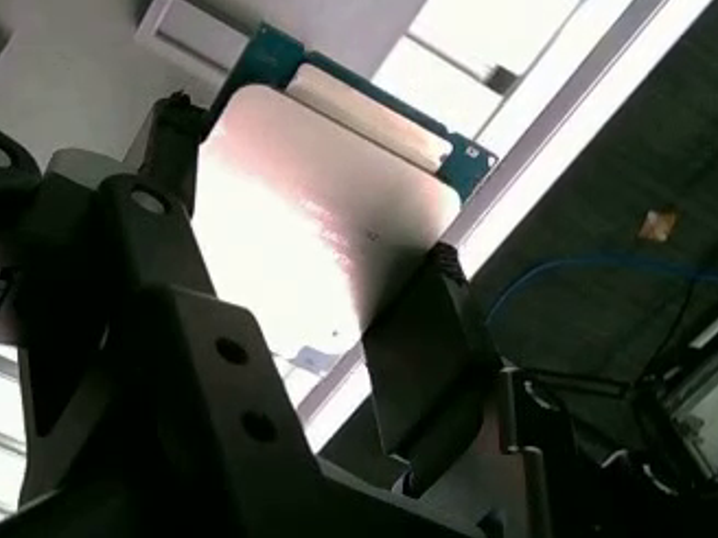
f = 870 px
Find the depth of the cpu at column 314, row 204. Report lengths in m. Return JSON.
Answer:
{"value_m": 0.151}
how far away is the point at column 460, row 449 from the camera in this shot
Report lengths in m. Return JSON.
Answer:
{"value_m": 0.127}
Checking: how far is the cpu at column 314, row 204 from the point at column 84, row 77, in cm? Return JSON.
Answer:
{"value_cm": 15.5}
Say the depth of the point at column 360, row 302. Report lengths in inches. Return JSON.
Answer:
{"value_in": 6.3}
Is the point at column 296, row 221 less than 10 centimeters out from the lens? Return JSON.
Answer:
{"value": false}
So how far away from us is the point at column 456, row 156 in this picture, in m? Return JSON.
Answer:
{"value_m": 0.160}
